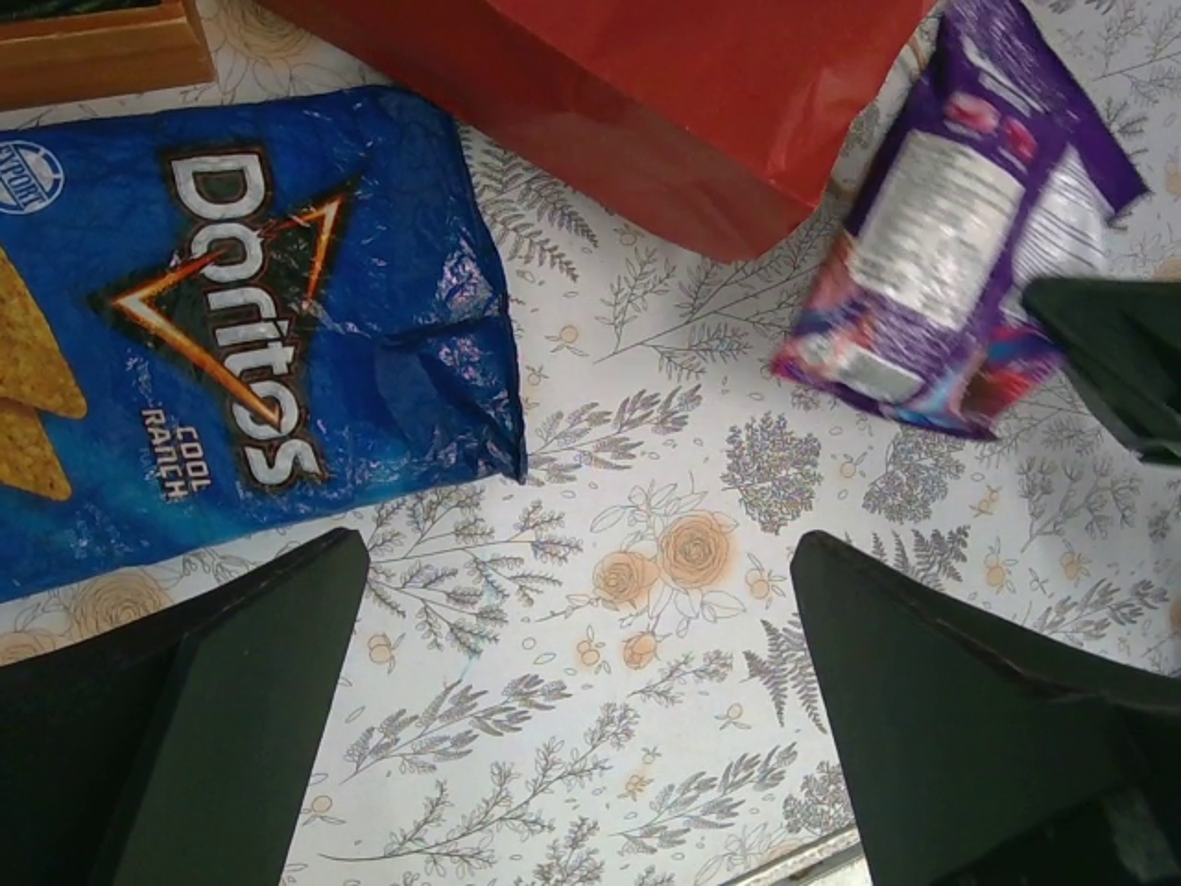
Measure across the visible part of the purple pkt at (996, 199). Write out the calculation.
Real size ≈ 14.9 cm
Edge pixels: (891, 416), (1063, 64)
Size in pixels = √((1063 − 891)² + (416 − 64)²) = 392 px
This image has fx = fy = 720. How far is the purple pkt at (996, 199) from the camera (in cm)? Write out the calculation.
Depth = focal length × real size / size in pixels = 720 × 14.9 / 392 = 27.4 cm
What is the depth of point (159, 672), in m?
0.079
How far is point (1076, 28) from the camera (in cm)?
41.8
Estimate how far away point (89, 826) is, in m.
0.068
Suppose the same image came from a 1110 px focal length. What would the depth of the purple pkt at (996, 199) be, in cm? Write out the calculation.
Depth = focal length × real size / size in pixels = 1110 × 14.9 / 392 = 42.2 cm
